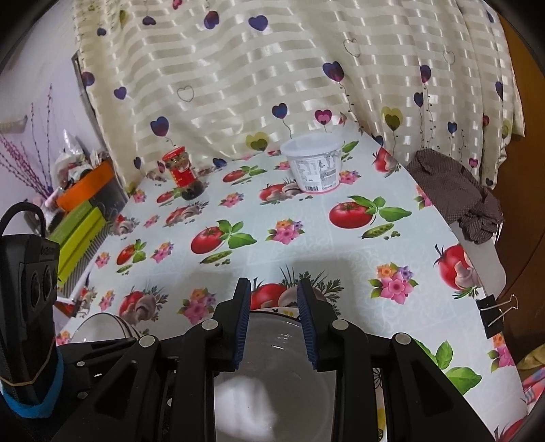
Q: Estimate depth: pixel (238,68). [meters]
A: 0.422 m
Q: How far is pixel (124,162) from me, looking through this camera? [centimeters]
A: 53.0 cm
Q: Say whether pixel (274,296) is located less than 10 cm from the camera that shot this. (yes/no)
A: no
